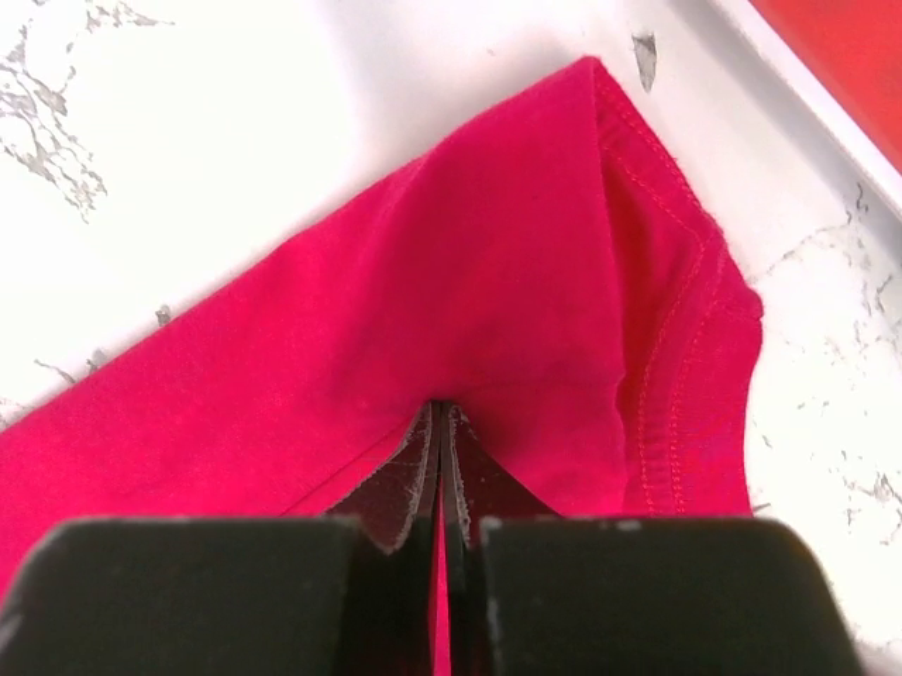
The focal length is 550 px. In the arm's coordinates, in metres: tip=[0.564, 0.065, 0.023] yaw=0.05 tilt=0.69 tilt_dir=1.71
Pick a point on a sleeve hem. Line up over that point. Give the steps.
Sleeve hem: pixel (677, 311)
Spot straight below the gripper: (442, 410)
Error right in the image: about 0.059 m
Error up in the image: about 0.029 m
Image right, in the arm's axes = (cos(yaw), sin(yaw)) = (cos(0.05), sin(0.05)) = (0.999, 0.050)
Image up, in the arm's axes = (-sin(yaw), cos(yaw)) = (-0.050, 0.999)
Move = error right * image right + error up * image up = 0.059 * (0.999, 0.050) + 0.029 * (-0.050, 0.999) = (0.057, 0.032) m
Target = tip + move = (0.564, 0.065) + (0.057, 0.032) = (0.621, 0.097) m
Length of the move = sqrt(0.057^2 + 0.032^2) = 0.065 m
Already lined up (within 0.02 m)? 0.065 >= 0.02, so no
